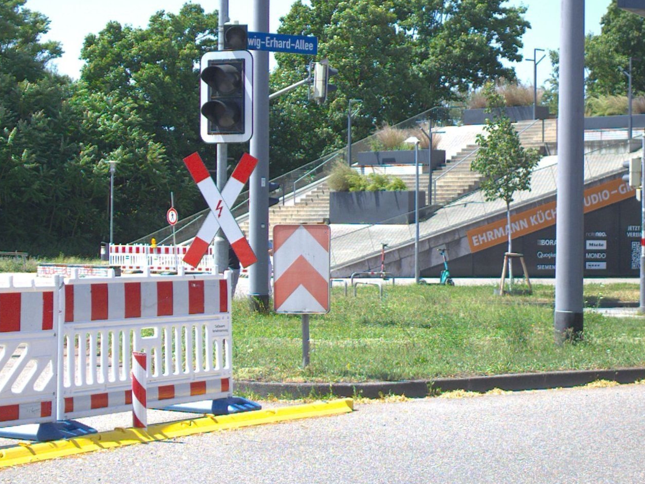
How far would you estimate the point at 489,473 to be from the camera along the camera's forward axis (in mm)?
11018

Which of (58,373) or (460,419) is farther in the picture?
(58,373)

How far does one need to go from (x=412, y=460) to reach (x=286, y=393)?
3499mm

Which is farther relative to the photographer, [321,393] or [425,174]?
[425,174]

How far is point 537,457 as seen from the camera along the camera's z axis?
1174 cm

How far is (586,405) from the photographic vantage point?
14.8 meters

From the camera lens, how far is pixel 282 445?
38.5ft

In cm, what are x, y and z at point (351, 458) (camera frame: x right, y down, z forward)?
(19, 140, 1135)

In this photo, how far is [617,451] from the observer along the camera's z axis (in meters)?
12.2

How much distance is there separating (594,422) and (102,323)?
412cm

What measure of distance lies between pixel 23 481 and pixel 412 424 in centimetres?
402

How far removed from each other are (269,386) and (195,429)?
1.84 m

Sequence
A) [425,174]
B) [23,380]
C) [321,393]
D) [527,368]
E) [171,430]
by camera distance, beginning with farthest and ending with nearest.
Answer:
[425,174] > [23,380] > [527,368] > [321,393] > [171,430]

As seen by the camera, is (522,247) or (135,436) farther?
(522,247)

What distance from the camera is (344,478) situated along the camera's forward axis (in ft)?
34.5

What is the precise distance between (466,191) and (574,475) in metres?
53.7

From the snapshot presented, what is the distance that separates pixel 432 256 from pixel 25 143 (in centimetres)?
2156

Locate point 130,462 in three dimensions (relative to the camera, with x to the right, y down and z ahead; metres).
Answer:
(-1.21, 1.37, 10.98)

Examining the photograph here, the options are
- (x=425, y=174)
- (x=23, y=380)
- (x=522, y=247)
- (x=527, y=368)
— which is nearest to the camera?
(x=527, y=368)

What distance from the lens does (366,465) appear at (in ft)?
36.4

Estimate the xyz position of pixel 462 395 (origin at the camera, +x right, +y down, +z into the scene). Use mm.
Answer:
(1201, 1313, 15046)

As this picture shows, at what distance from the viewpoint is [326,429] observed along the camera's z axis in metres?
12.7

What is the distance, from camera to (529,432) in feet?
42.1
